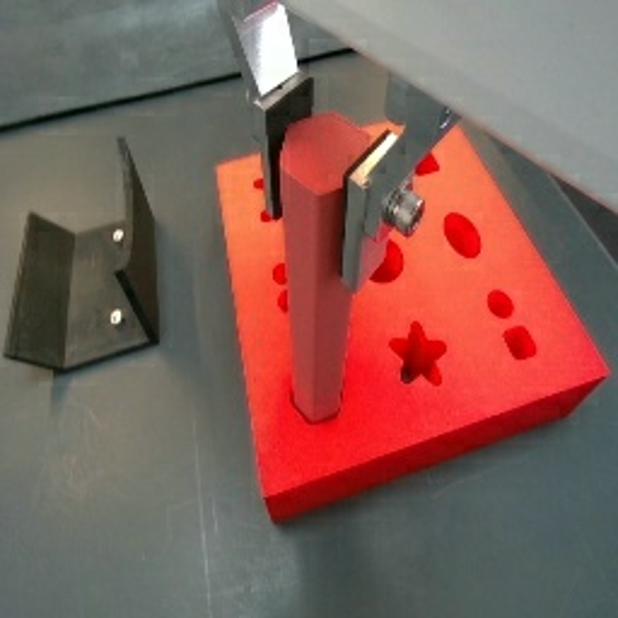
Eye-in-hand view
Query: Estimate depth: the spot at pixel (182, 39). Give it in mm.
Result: 475mm
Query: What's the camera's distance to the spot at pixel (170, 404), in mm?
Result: 295mm
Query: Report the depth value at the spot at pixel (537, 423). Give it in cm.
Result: 26.9cm
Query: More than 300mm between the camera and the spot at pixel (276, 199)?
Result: No
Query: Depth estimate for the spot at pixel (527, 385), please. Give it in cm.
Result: 23.8cm
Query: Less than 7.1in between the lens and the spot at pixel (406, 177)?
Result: Yes
